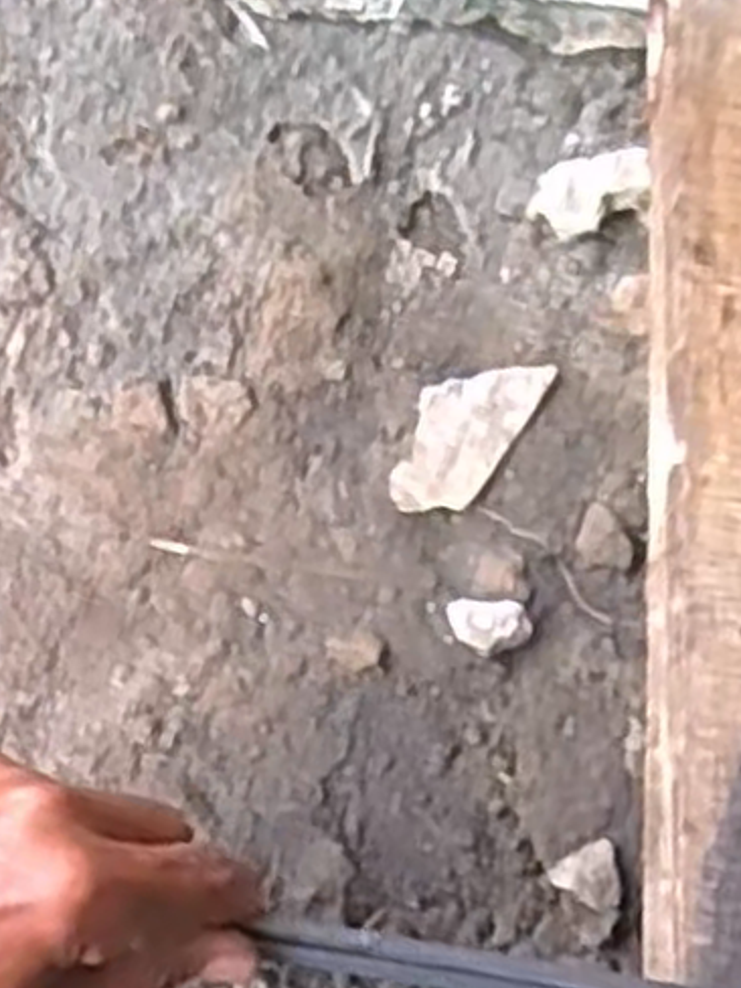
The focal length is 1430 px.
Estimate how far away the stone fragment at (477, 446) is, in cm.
57.1
